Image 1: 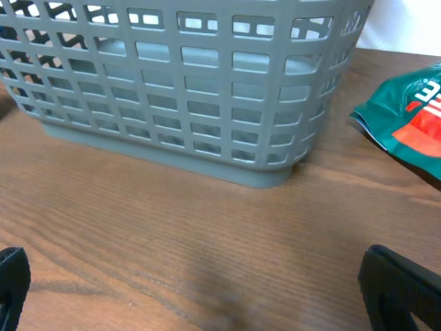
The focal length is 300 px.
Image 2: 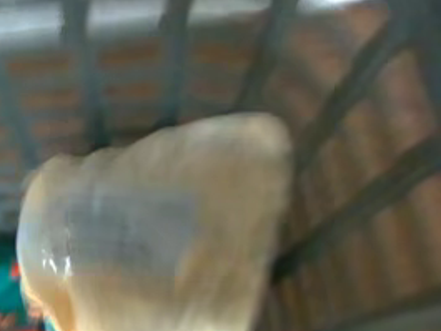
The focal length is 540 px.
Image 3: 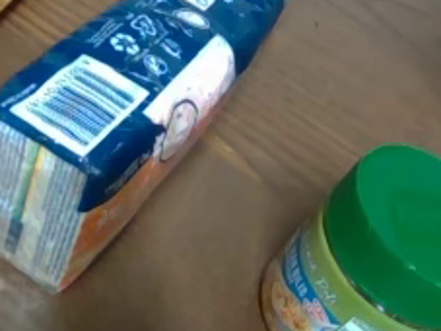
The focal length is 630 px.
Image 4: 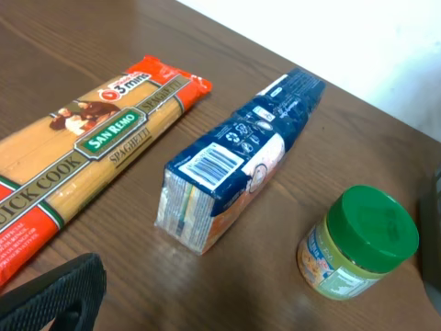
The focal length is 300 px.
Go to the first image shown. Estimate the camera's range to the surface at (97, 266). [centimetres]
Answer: Roughly 24.0 cm.
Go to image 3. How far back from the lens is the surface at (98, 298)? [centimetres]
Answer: The camera is 25.8 cm from the surface at (98, 298).
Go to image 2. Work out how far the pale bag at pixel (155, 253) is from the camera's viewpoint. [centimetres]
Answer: Around 20.7 cm.
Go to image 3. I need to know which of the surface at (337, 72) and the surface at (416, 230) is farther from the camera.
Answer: My answer is the surface at (337, 72).
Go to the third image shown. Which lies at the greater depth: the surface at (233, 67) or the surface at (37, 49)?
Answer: The surface at (37, 49) is farther.
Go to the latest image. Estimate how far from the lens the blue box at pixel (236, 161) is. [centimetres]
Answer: That's 23.4 cm.
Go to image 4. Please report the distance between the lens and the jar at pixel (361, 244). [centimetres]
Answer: It's 20.3 cm away.
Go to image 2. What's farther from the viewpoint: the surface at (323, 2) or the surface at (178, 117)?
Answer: The surface at (178, 117), by depth.
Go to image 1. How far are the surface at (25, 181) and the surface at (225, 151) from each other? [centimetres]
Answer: I'd say 22.1 cm.
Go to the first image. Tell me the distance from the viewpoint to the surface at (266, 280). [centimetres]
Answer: Roughly 23.6 cm.
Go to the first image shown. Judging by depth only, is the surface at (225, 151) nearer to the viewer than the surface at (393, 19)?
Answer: Yes
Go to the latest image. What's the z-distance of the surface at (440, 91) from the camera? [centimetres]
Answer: 48.0 cm.
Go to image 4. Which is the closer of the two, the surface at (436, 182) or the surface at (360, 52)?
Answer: Should be the surface at (436, 182).
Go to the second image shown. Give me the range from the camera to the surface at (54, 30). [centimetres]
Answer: The depth is 18.8 cm.
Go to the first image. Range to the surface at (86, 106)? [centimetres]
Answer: Somewhere near 28.5 cm.
